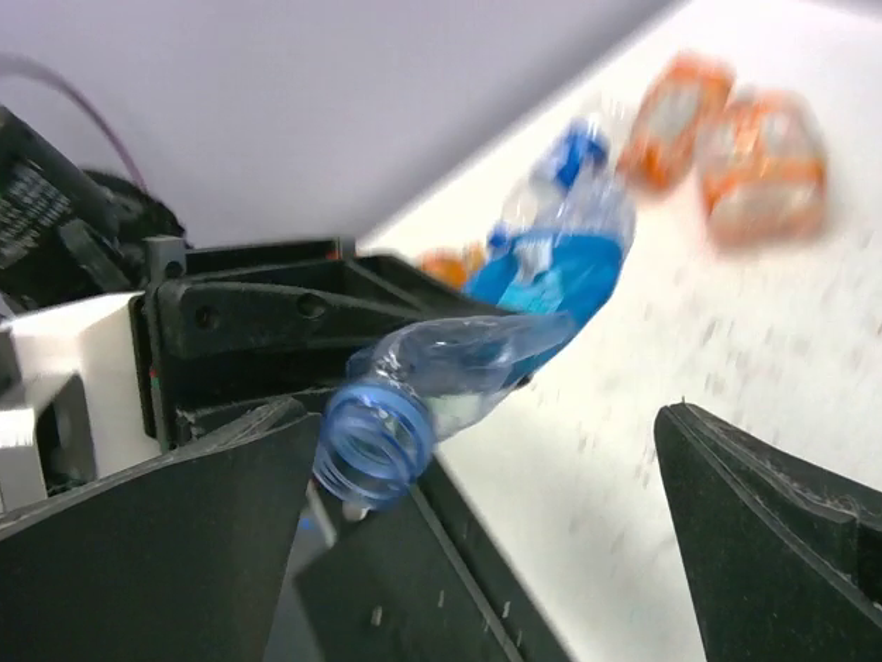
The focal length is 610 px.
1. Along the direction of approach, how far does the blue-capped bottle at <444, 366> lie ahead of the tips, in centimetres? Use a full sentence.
In the gripper's forward direction, the gap from the tips to the blue-capped bottle at <444, 366> measures 3.3 cm.
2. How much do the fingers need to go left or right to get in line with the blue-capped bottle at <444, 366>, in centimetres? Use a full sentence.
Seen from the wrist camera, the blue-capped bottle at <444, 366> is offset from the fingertips by 1.3 cm left.
